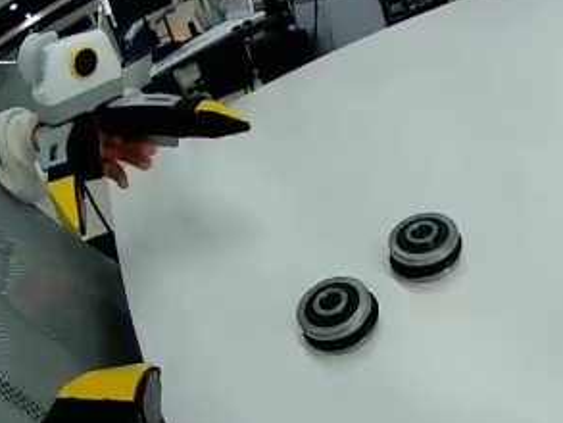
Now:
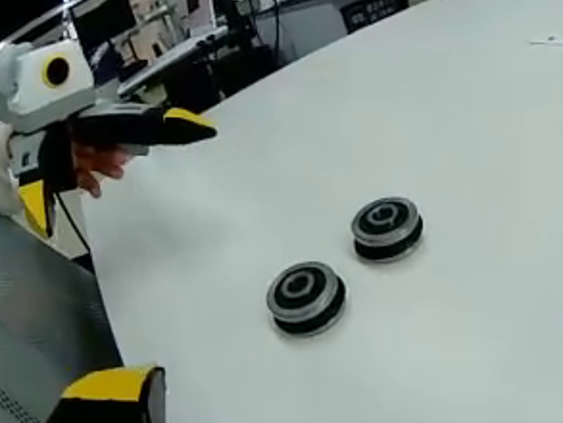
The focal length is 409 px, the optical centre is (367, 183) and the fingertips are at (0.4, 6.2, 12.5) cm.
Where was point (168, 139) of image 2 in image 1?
[198, 132]
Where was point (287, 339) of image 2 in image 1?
[316, 355]
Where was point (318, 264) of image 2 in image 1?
[351, 280]
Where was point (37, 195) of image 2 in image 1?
[66, 188]
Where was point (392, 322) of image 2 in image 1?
[425, 339]
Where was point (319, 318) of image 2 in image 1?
[351, 337]
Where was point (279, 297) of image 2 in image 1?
[310, 313]
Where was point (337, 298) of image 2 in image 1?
[370, 318]
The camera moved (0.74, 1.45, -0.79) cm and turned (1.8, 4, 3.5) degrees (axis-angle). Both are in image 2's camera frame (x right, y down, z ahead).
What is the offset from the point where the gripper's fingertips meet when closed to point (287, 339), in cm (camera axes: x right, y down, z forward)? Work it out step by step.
Match in image 1: (316, 355)
Lens distortion: large, but it mostly cancels out here
Corrected for the turn = (316, 355) rotated by (-1.8, -4, -3.5) degrees = (297, 376)
Parallax in y = 376 − 339 = 37 px
Pixels from centre = 376 − 183 = 193 px
Depth = (focal length × move down − pixels from centre × move ahead) ÷ parallax = (409 × 1.45 − 193 × (-0.79)) ÷ 37 = (593.05 − (-152.47)) ÷ 37 = 745.52 ÷ 37 = 20.1 cm
Right of the camera ≈ -4.2 cm
Down from the camera ≈ 8.2 cm
Offset = (right, down, depth) − fingertips = (-4.2, 8.2, 20.1) − (0.4, 6.2, 12.5) = (-4.6, 2.0, 7.6) cm
Between the fingers? no
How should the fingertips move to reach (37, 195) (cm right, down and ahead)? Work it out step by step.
Match in image 1: (66, 188)
Lens distortion: too large to triangulate
Depth by eye ≈ 20.3 cm
Right of the camera ≈ -21.6 cm
Down from the camera ≈ 0.8 cm
Offset = (right, down, depth) − fingertips = (-21.6, 0.8, 20.3) − (0.4, 6.2, 12.5) = (-22.0, -5.4, 7.8) cm
Between the fingers? no
